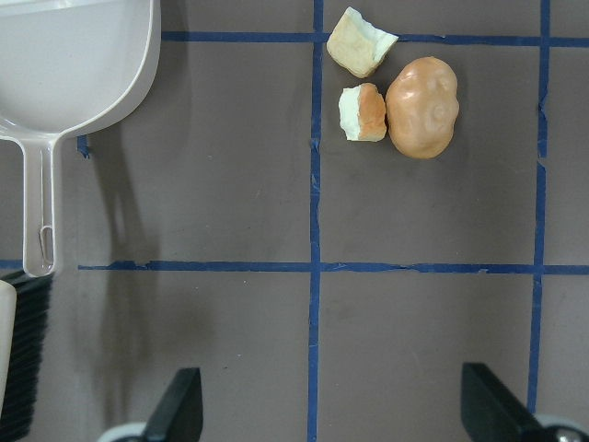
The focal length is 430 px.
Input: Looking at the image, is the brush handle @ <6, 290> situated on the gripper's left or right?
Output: left
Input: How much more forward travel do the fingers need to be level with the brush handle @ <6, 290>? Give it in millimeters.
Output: 173
